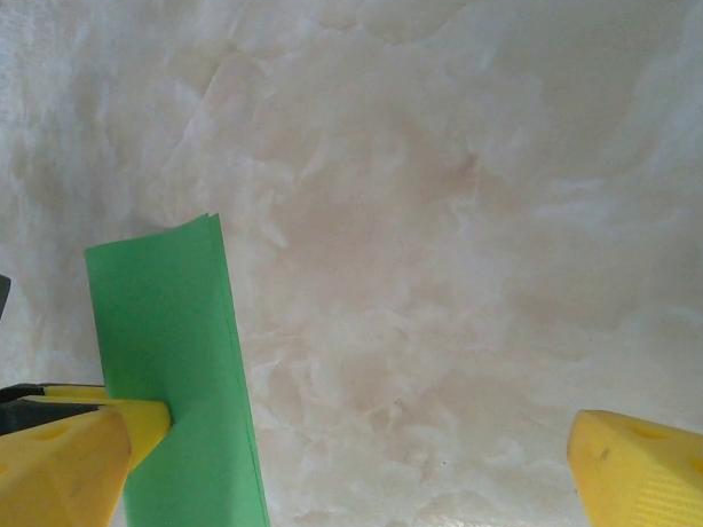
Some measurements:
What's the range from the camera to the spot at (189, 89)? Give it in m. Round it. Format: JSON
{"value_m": 0.22}
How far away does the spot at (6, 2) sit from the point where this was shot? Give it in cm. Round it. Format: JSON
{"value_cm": 37}
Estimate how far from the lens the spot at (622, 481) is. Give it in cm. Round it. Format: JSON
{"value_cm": 8}
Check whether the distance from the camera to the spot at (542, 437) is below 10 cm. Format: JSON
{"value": false}
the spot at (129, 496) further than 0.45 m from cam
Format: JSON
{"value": false}
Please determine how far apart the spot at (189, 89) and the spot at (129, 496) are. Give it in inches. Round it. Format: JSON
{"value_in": 9}
